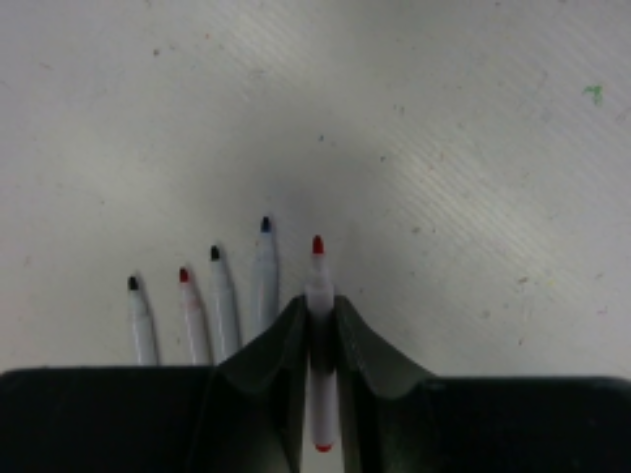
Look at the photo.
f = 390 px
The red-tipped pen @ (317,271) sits 0.8 centimetres from the gripper's fingertips.
